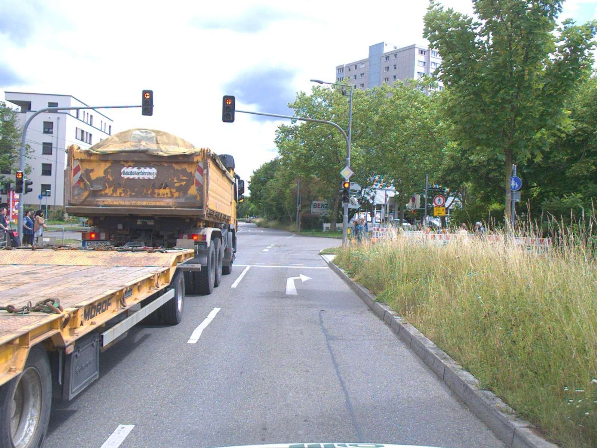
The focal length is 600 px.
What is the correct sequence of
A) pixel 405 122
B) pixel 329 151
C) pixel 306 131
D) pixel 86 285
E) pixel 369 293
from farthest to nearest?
pixel 306 131, pixel 329 151, pixel 405 122, pixel 369 293, pixel 86 285

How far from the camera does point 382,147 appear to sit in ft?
197

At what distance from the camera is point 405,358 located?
6.86 m

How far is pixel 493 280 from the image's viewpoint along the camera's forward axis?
653cm

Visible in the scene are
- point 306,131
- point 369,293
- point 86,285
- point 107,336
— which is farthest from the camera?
point 306,131

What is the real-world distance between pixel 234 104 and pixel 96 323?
67.9 feet

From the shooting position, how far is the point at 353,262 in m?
15.4

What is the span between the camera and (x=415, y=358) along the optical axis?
6863 millimetres

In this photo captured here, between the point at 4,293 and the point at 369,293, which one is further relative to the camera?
the point at 369,293

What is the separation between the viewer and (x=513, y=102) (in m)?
11.9

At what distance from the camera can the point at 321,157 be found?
63.5 meters

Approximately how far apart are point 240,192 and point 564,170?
18479 millimetres

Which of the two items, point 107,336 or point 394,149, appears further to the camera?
point 394,149

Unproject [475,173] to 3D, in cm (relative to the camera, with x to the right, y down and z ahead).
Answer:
(933, -256, 3161)

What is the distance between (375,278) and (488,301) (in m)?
6.22

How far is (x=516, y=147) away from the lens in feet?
39.3

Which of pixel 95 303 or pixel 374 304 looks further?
pixel 374 304

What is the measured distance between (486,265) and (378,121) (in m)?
52.9

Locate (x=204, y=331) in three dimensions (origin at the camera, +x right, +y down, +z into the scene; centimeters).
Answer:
(-128, 140, 826)

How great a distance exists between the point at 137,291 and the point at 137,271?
877 millimetres

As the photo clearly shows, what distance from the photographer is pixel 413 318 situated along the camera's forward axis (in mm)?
8477

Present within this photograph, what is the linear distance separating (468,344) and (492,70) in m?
7.19

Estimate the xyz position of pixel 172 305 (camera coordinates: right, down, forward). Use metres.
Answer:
(-1.77, 1.09, 8.48)
